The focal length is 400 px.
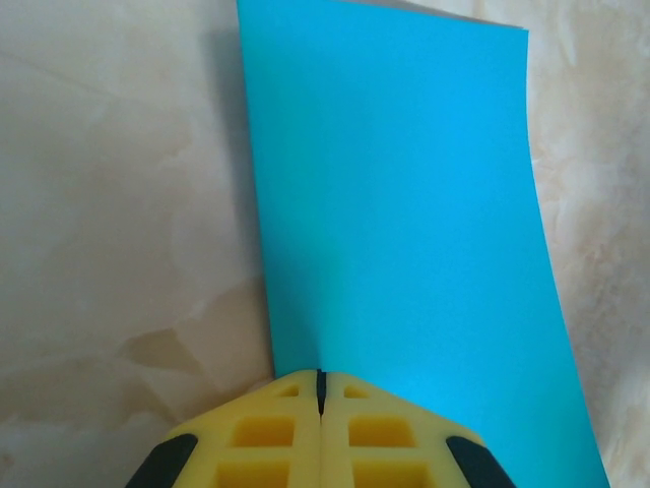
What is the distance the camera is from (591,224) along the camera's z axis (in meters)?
0.16

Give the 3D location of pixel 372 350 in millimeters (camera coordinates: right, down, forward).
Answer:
(14, 26, 101)

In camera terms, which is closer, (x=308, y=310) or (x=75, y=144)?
(x=75, y=144)

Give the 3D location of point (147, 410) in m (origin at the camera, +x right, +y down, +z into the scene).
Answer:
(-0.032, 0.031, 0.075)

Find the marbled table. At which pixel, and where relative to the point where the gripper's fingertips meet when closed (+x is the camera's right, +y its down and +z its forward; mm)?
(111,203), offset (-36, -42, -26)

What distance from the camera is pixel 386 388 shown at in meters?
0.11

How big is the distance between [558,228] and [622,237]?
0.06 meters

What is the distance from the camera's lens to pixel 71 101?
6.2 centimetres

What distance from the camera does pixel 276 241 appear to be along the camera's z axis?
0.08 m

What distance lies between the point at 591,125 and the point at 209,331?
15.8 cm

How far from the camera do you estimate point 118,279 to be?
69mm

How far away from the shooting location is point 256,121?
77 millimetres

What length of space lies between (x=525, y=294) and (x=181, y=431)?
116 mm

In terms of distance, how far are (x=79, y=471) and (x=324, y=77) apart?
86mm

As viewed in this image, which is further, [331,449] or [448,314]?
[448,314]

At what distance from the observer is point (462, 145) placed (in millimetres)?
104

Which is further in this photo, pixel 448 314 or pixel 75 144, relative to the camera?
pixel 448 314

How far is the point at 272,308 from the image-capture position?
85 millimetres
